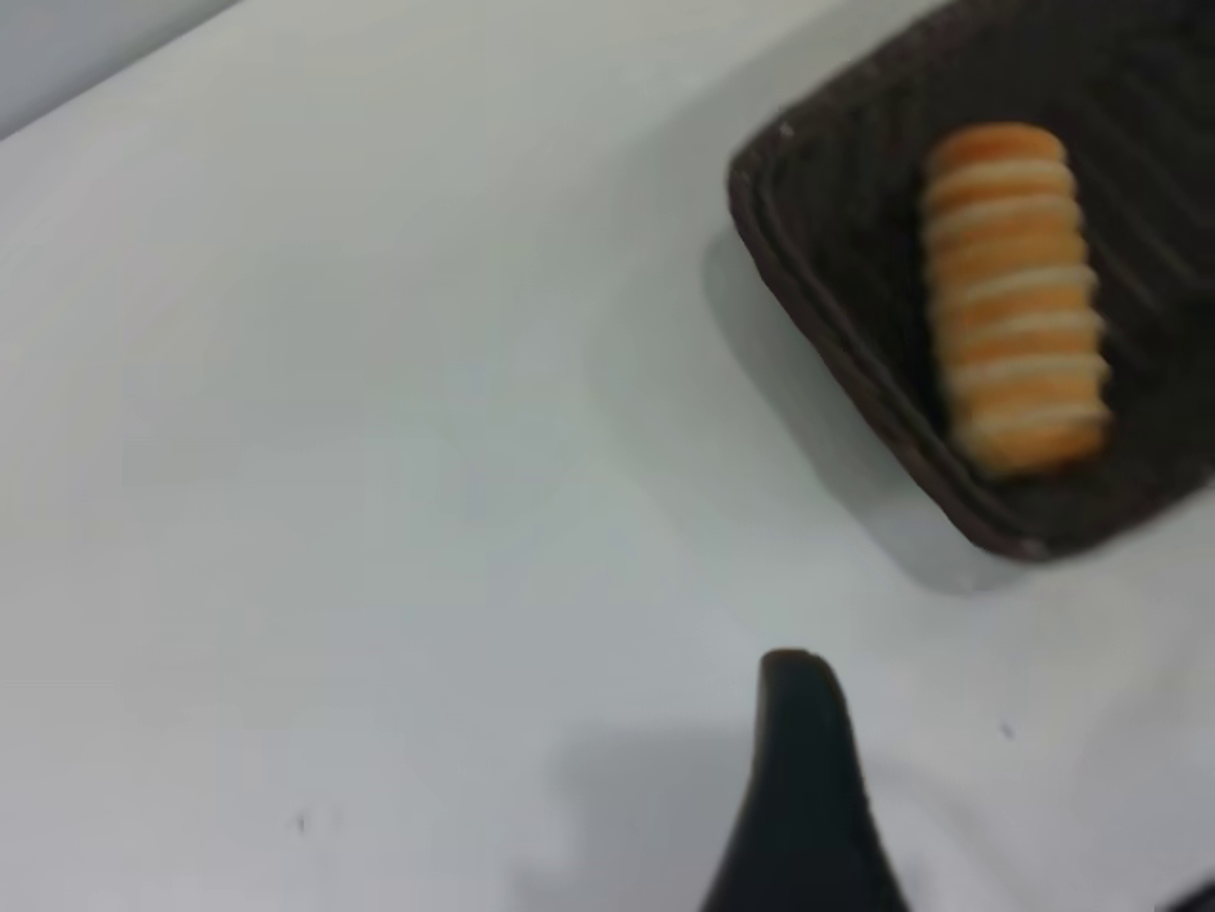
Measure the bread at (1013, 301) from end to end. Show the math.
Physical span: about 14.3 cm
Opposite edges: (991, 126), (1035, 469)
Span in pixels = sqrt((1035 - 991)^2 + (469 - 126)^2) = 346 px
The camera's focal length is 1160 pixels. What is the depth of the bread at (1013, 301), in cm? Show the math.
Depth = focal length * physical span / span in pixels = 1160 * 14.3 / 346 = 47.9 cm
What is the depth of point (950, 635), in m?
0.49
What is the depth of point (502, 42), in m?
0.57
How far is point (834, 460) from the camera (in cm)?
51.5
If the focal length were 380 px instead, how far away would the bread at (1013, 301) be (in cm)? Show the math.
Depth = focal length * physical span / span in pixels = 380 * 14.3 / 346 = 15.7 cm
